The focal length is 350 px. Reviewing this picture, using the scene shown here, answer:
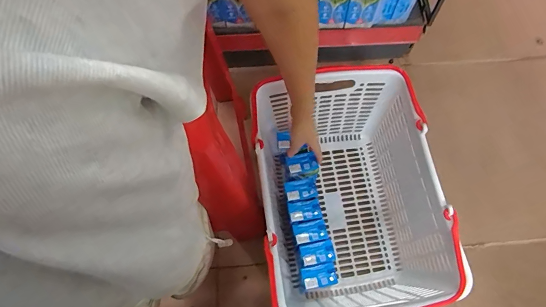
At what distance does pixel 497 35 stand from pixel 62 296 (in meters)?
1.17

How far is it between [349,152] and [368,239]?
20.7 centimetres

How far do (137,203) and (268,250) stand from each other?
319mm

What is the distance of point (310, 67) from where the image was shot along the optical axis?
454 millimetres

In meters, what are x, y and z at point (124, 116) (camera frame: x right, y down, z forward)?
(-0.081, -0.020, 0.200)

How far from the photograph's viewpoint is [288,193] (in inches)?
27.01

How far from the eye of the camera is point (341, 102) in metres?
0.72

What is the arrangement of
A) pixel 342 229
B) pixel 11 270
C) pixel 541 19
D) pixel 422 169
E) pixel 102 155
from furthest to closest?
pixel 541 19 > pixel 342 229 > pixel 422 169 > pixel 11 270 > pixel 102 155

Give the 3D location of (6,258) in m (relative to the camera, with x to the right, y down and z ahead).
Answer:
(-0.197, 0.079, 0.273)

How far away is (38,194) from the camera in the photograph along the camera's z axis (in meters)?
0.17

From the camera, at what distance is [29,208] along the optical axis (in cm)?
17.5

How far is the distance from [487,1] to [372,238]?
807 mm

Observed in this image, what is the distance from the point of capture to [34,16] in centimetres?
16.1

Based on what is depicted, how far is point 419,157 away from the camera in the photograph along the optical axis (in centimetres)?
60.2

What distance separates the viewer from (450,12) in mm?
1043

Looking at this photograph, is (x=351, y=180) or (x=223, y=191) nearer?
(x=223, y=191)

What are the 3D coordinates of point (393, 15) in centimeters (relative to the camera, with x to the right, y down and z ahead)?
(27.4, -30.8, 77.3)

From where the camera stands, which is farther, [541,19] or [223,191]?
[541,19]

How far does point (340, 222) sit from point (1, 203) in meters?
0.67

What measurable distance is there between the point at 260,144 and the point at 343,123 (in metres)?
0.27

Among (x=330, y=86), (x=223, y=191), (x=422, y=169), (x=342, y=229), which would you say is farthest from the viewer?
(x=342, y=229)

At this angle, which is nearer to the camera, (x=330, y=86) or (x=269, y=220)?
(x=269, y=220)

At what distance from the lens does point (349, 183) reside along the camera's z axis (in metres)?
0.79
